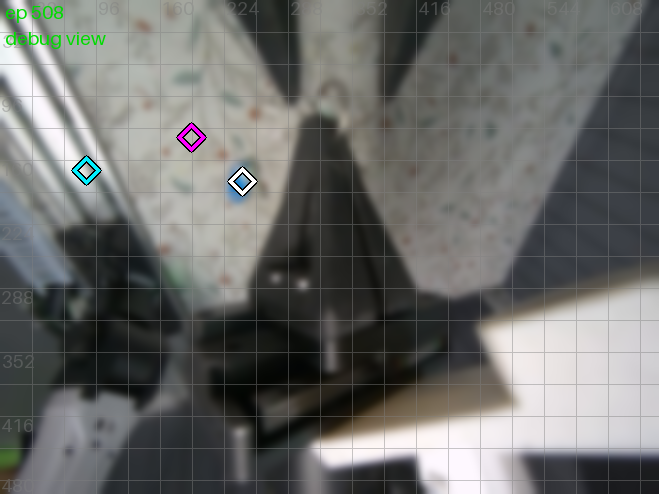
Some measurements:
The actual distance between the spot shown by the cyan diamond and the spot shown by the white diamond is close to 6 in.
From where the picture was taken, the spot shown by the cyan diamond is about 12 in away.
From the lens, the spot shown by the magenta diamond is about 12 in away.
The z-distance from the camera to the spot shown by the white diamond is 13 in.
